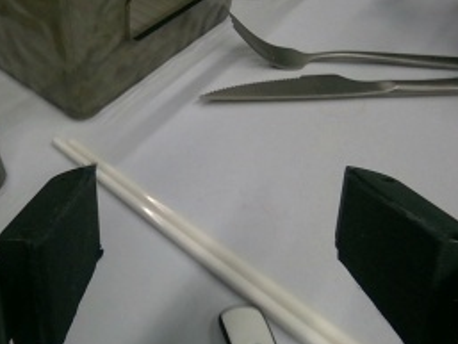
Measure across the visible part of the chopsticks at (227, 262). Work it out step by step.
Physical size ≈ 1.3 cm
Edges: (217, 277), (234, 254)
Size in the image = sqrt((234 - 217)^2 + (277 - 254)^2) = 29 px
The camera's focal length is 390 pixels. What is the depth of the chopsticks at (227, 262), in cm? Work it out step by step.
Distance from the camera = focal length * physical size / size in the image = 390 * 1.3 / 29 = 17.5 cm
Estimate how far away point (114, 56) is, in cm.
19.3
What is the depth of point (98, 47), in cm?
17.9
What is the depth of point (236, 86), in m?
0.232
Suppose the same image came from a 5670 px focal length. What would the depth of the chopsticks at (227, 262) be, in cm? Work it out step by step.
Distance from the camera = focal length * physical size / size in the image = 5670 * 1.3 / 29 = 254.2 cm
